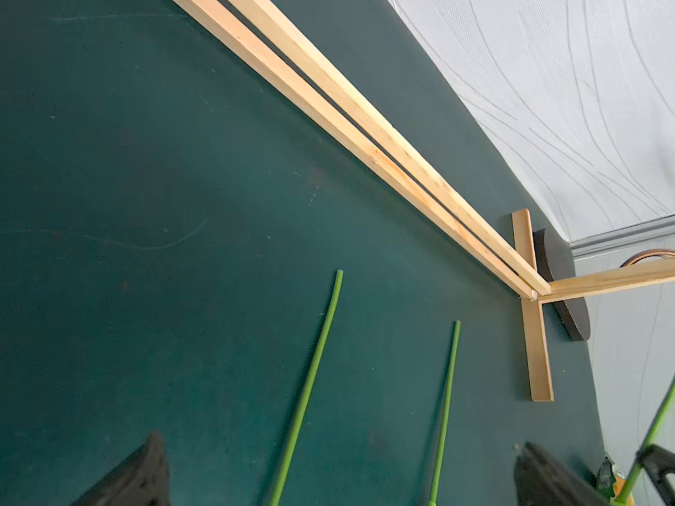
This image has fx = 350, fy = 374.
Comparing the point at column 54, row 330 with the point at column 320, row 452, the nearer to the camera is the point at column 54, row 330.
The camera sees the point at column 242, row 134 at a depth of 9.1 inches.
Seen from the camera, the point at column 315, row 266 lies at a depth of 9.7 inches.
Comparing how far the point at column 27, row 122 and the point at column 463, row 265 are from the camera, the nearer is the point at column 27, row 122.
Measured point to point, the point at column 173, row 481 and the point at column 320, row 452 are 3.4 inches apart.
